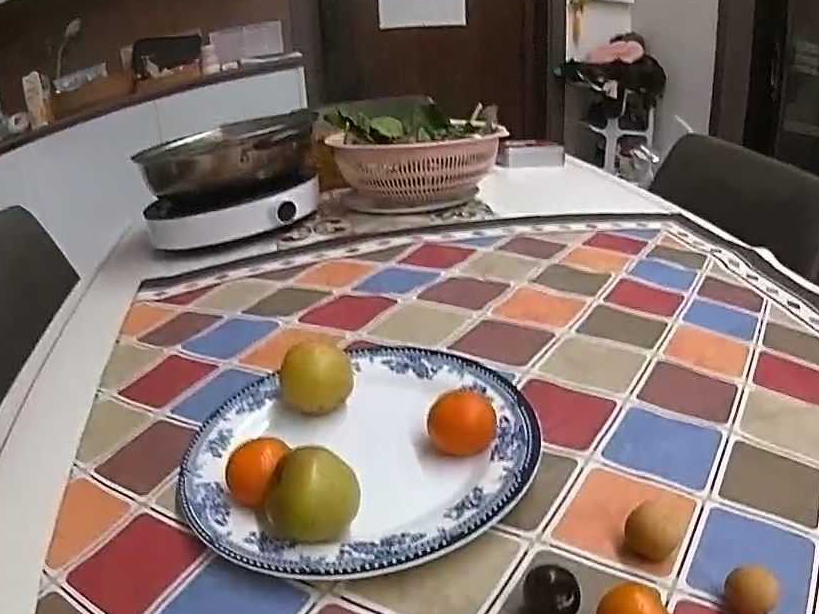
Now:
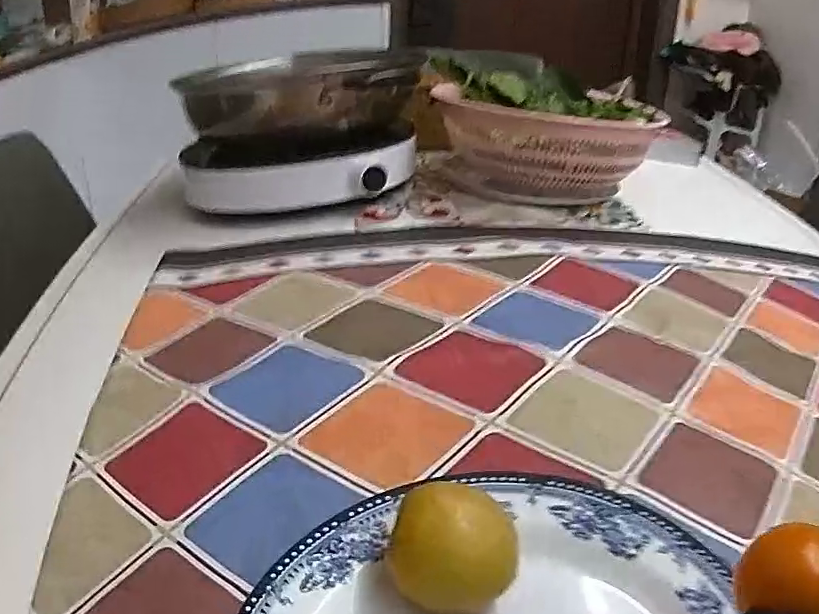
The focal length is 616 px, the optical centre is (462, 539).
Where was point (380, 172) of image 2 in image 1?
[291, 205]
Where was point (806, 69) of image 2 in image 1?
[685, 64]
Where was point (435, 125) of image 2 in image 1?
[332, 166]
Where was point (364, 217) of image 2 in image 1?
[283, 240]
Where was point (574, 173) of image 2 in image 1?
[436, 184]
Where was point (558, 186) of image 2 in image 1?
[427, 196]
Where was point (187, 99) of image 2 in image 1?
[145, 168]
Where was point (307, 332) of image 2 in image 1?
[244, 310]
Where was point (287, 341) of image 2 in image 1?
[230, 317]
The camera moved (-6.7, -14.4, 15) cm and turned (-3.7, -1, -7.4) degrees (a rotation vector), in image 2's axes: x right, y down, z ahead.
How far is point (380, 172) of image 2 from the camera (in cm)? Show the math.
Match in image 1: (291, 205)
Lens distortion: too large to triangulate
Depth by eye ~ 47.4 cm
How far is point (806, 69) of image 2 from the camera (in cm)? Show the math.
Match in image 1: (685, 64)
Lens distortion: too large to triangulate
Depth by eye ~ 122.7 cm
